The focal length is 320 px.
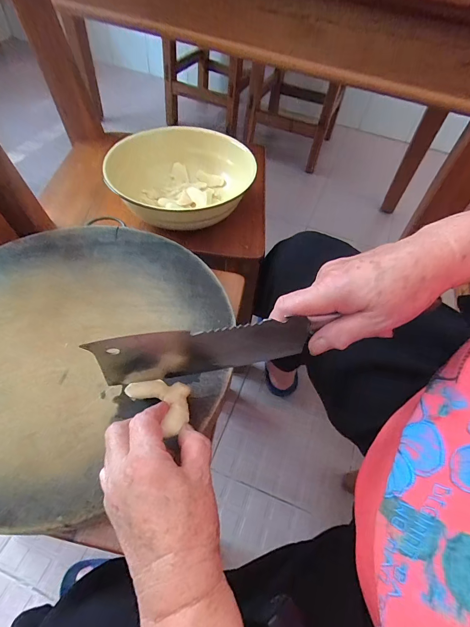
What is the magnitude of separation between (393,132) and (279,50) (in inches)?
61.15

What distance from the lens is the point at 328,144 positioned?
1.747m

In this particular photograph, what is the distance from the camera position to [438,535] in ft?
0.632

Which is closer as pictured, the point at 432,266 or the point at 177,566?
the point at 177,566

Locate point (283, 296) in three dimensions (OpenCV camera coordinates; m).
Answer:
(0.040, -0.014, 0.268)

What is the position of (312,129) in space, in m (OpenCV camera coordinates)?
(0.340, -0.812, 1.426)

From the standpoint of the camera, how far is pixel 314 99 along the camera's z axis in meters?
1.600

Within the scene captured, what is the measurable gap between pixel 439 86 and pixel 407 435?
1.709 feet

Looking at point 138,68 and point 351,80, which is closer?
point 351,80

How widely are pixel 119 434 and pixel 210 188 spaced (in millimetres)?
481

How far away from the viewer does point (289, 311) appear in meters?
0.260

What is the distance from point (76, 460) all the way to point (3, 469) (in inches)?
2.40

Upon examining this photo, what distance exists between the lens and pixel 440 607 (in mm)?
166

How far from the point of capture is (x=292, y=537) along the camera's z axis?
0.653 m

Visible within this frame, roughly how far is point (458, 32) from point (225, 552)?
0.911 meters

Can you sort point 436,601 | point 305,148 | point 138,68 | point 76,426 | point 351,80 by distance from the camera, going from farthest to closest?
point 138,68 > point 305,148 > point 351,80 > point 76,426 > point 436,601

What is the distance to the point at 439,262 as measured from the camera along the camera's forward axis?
232 millimetres

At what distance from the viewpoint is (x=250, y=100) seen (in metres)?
1.374

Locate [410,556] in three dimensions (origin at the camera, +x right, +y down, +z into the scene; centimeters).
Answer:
(10.7, 14.8, 19.7)

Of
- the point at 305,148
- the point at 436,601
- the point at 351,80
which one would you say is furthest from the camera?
the point at 305,148

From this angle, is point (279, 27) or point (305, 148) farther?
point (305, 148)

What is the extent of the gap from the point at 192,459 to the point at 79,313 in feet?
0.753

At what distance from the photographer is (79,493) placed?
27.5 cm
